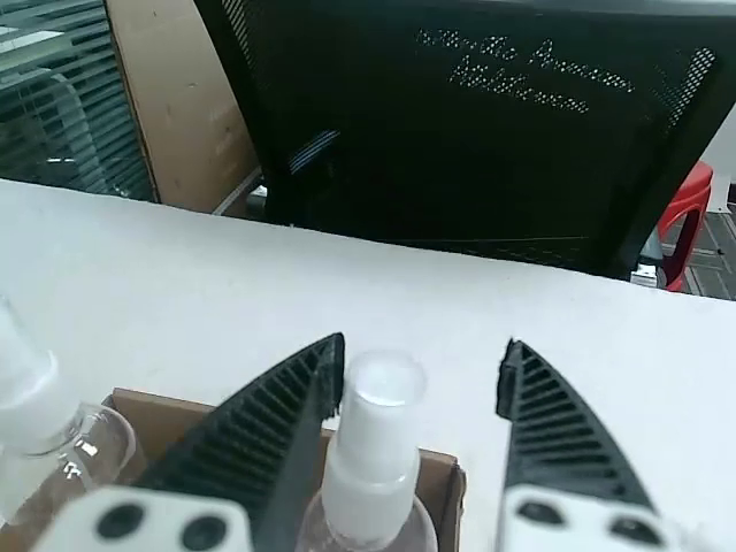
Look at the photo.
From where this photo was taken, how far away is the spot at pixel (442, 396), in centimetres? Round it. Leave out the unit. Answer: 31
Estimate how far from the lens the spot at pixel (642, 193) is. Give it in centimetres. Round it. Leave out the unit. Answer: 49
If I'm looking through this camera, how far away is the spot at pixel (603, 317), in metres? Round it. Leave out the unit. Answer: 0.38
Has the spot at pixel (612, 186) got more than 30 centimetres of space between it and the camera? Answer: yes
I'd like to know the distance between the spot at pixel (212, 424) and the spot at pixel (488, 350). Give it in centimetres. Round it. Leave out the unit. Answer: 27
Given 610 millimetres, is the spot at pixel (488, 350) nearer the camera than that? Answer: yes
